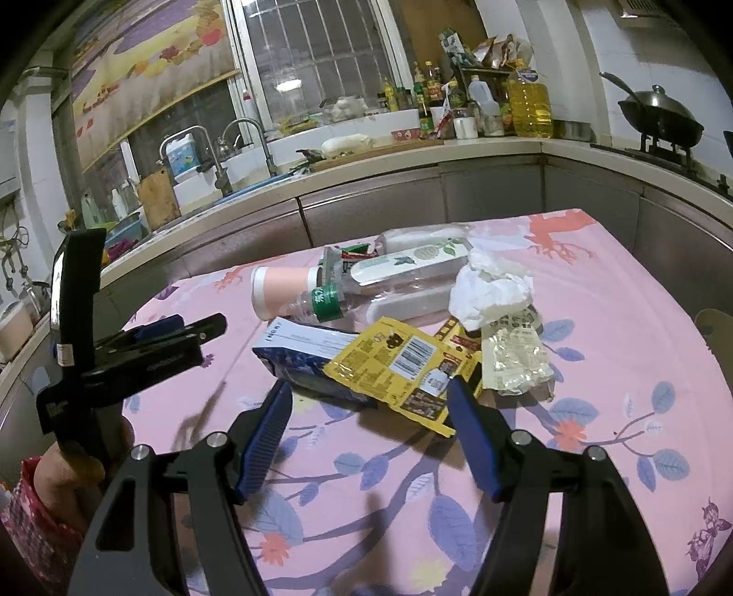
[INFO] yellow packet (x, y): (403,366)
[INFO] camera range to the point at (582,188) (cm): 56
